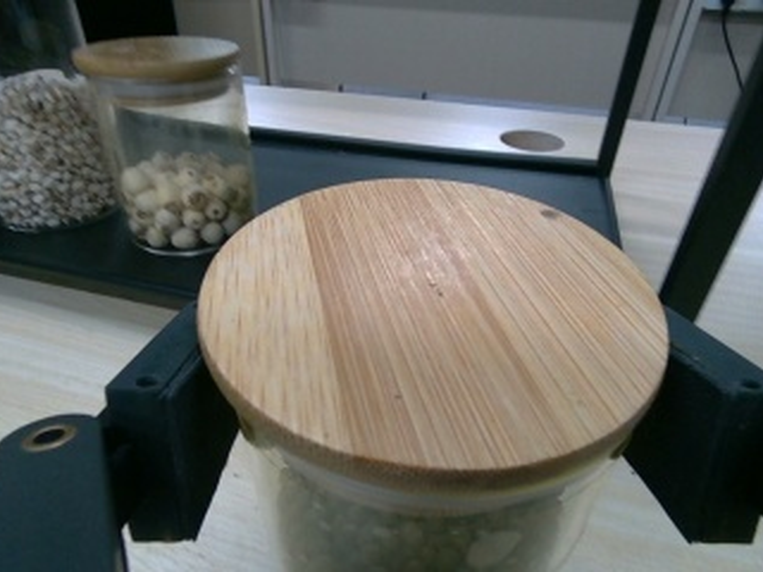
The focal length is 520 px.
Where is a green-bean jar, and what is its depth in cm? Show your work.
Pixel: (430, 344)
Edges: (213, 375), (661, 375)
Span in pixels = 661 − 213 = 448 px
Real span ≈ 5.7 cm
Depth = focal length × real span / span in pixels = 520 × 5.7 / 448 = 6.6 cm
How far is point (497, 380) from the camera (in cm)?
6.5
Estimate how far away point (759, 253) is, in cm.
30.6
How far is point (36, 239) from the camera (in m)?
0.289
